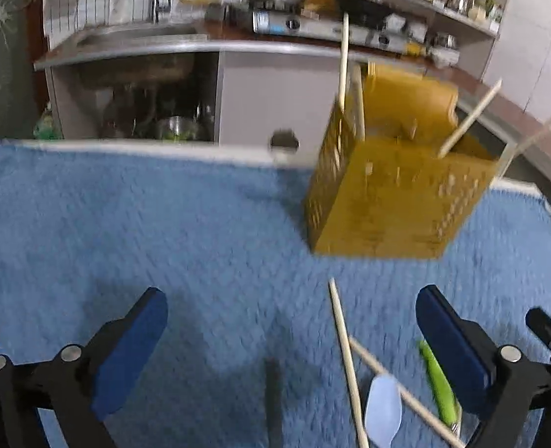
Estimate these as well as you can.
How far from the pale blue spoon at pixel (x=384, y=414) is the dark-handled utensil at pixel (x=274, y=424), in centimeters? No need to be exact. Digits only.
8
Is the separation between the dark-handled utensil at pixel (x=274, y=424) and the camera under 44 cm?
yes
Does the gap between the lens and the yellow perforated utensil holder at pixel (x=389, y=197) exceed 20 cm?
yes
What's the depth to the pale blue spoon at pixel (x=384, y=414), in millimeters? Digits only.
180
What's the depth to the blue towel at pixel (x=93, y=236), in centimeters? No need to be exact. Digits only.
26
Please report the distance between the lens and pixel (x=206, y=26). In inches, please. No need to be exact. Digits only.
39
